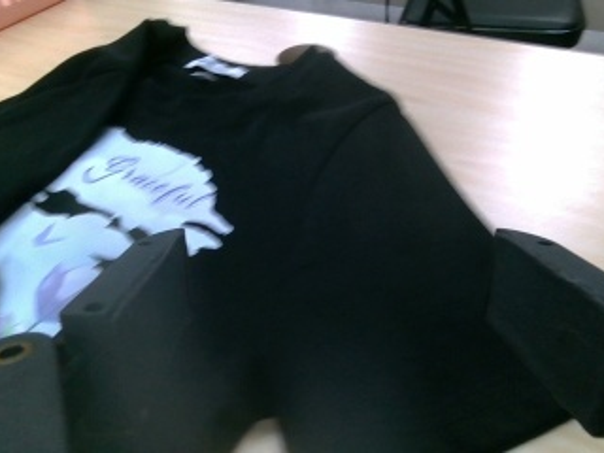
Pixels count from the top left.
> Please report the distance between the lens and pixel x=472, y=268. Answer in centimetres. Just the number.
17.9
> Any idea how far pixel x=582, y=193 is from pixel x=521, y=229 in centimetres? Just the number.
4.6
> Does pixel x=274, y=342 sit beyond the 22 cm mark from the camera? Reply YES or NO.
NO
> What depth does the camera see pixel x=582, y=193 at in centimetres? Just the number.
21.8
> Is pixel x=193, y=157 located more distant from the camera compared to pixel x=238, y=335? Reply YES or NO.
YES
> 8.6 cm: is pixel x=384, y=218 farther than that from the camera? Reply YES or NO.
YES
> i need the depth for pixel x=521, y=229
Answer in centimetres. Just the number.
20.4
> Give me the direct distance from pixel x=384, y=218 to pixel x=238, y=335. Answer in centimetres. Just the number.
8.9
